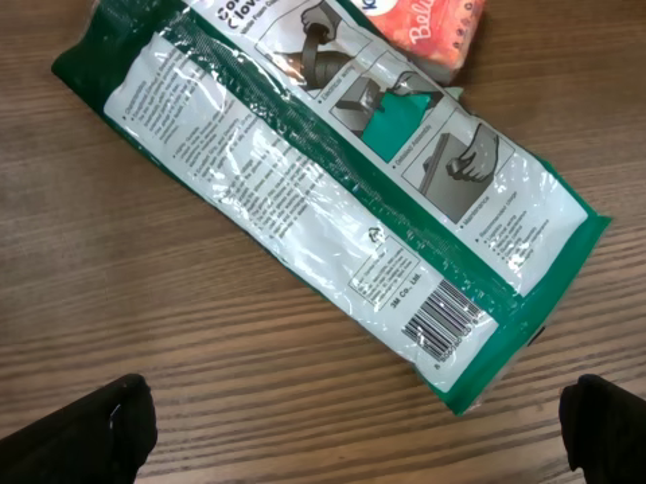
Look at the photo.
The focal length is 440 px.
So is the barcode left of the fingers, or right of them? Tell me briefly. Right for the barcode.
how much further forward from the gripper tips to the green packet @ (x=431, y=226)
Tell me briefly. Roughly 5 inches.
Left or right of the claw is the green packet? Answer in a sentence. For the green packet, it's right.
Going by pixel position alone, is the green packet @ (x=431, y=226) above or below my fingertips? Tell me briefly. In the camera image, the green packet @ (x=431, y=226) is above the fingertips.
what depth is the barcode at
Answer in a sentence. I'd estimate 9 inches.
